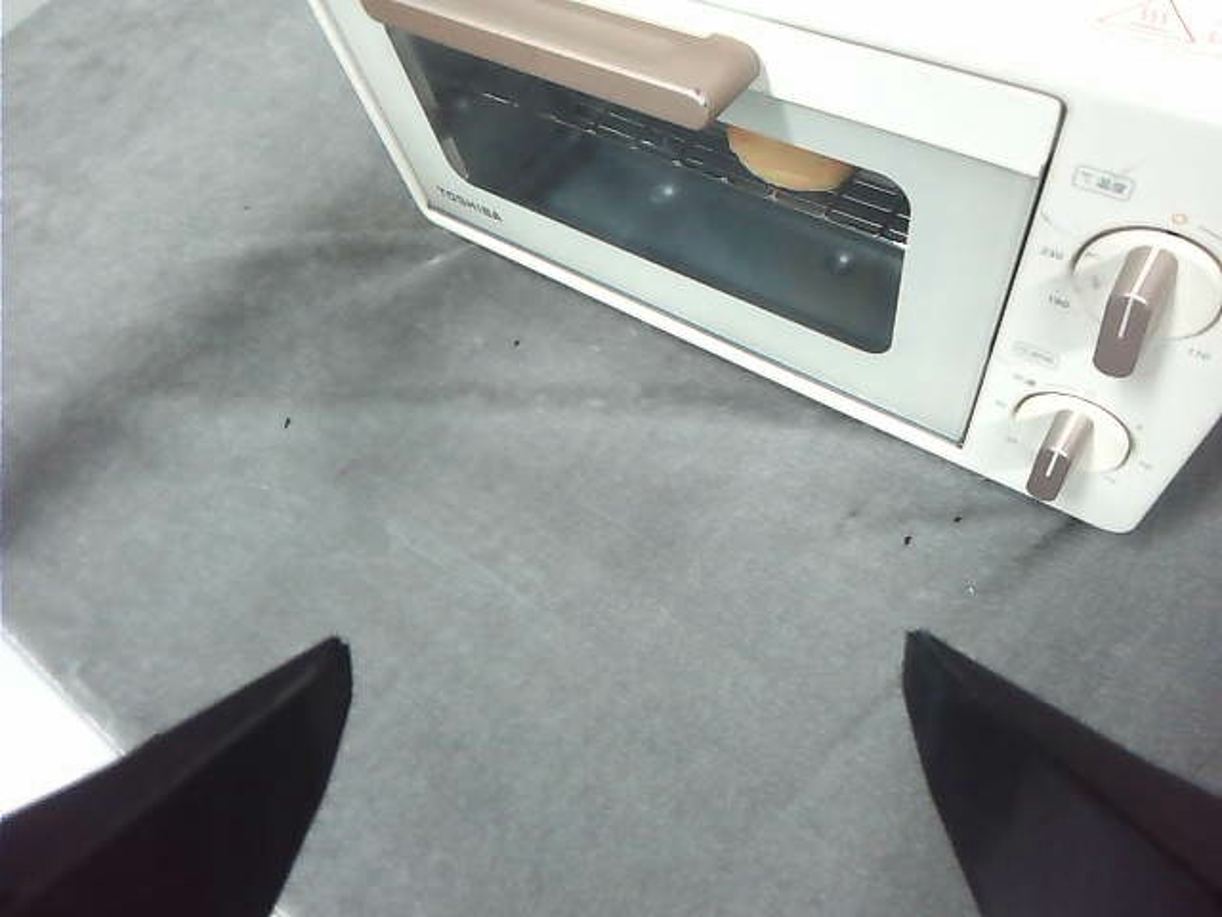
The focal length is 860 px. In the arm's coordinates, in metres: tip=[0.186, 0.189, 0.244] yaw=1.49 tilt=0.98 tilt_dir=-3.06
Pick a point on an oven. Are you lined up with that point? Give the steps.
Oven: at (917, 287)
Where the gripper would land if it went straight down: (769, 883)
Error right in the picture ≈ 0.071 m
Error up in the picture ≈ 0.157 m
Picture right, in the arm's axes = (cos(yaw), sin(yaw)) = (cos(1.49), sin(1.49)) = (0.081, 0.997)
Picture up, in the arm's axes = (-sin(yaw), cos(yaw)) = (-0.997, 0.081)
Move = error right × picture right + error up × picture up = 0.071 × (0.081, 0.997) + 0.157 × (-0.997, 0.081) = (-0.151, 0.084) m
New position = tip + move = (0.186, 0.189) + (-0.151, 0.084) = (0.035, 0.273) m
Distance to move = √((-0.151)² + 0.084²) = 0.173 m
Lined up (within 0.02 m)? 0.173 ≥ 0.02, so no
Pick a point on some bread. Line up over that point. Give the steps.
Bread: at (787, 161)
Where the gripper would land if it went straight down: (769, 883)
Error right in the picture ≈ 0.035 m
Error up in the picture ≈ 0.220 m
Picture right, in the arm's axes = (cos(yaw), sin(yaw)) = (cos(1.49), sin(1.49)) = (0.081, 0.997)
Picture up, in the arm's axes = (-sin(yaw), cos(yaw)) = (-0.997, 0.081)
Move = error right × picture right + error up × picture up = 0.035 × (0.081, 0.997) + 0.220 × (-0.997, 0.081) = (-0.217, 0.053) m
New position = tip + move = (0.186, 0.189) + (-0.217, 0.053) = (-0.031, 0.242) m
Distance to move = √((-0.217)² + 0.053²) = 0.223 m
Lined up already (within 0.02 m)? 0.223 ≥ 0.02, so no
